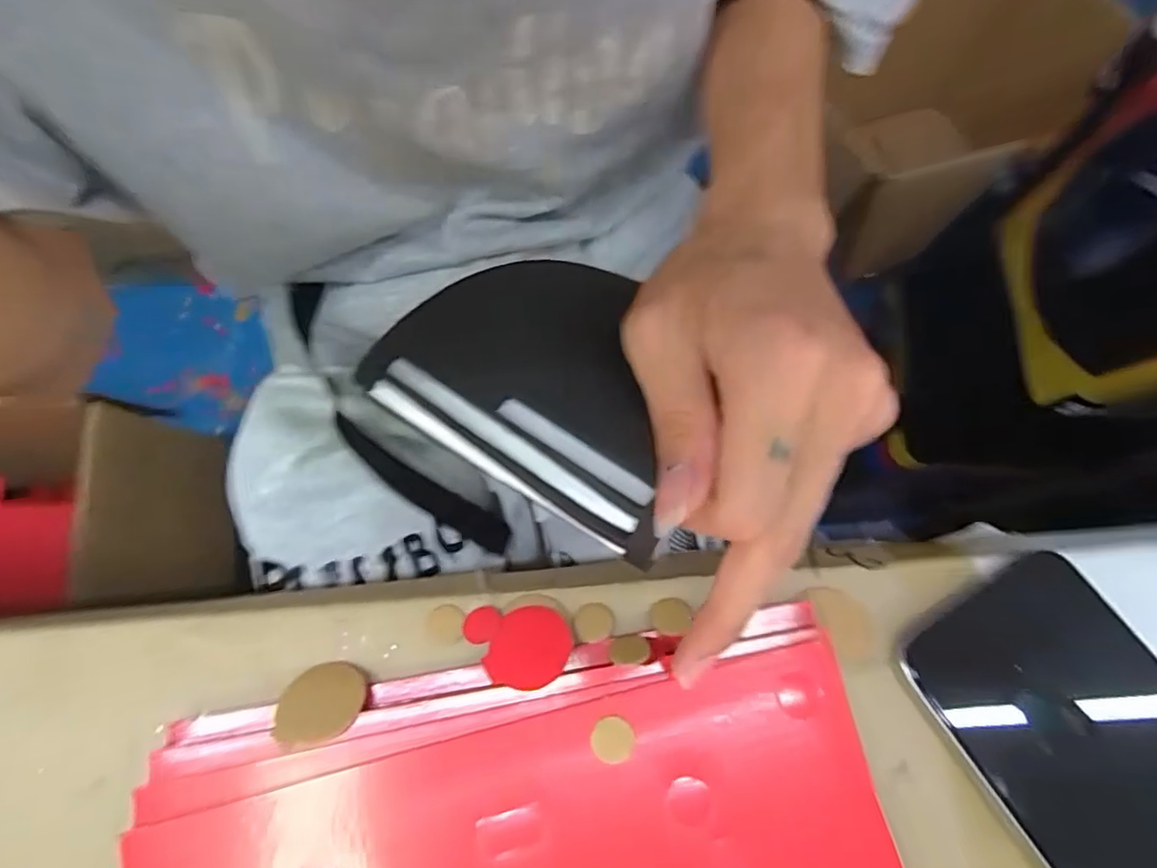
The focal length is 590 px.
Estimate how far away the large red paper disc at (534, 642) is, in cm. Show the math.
Endpoints: (488, 646), (574, 646)
Real span ≈ 2.9 cm
Span in the image = 574 − 488 = 86 px
Depth = focal length × real span / span in the image = 590 × 2.9 / 86 = 19.9 cm
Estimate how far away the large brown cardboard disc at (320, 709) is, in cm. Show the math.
Endpoints: (280, 744), (358, 666)
Real span ≈ 3.7 cm
Span in the image = √((358 − 280)² + (744 − 666)²) = 110 px
Depth = focal length × real span / span in the image = 590 × 3.7 / 110 = 19.8 cm
